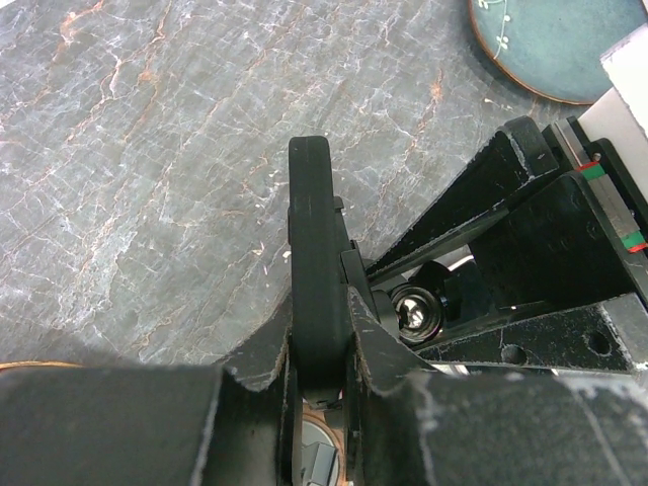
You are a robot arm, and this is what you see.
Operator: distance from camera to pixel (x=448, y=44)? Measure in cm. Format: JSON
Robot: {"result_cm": 42.4}
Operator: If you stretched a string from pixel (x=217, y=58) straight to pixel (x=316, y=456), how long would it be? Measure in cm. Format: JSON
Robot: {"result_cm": 35.7}
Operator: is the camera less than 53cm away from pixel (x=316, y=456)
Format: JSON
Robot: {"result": true}
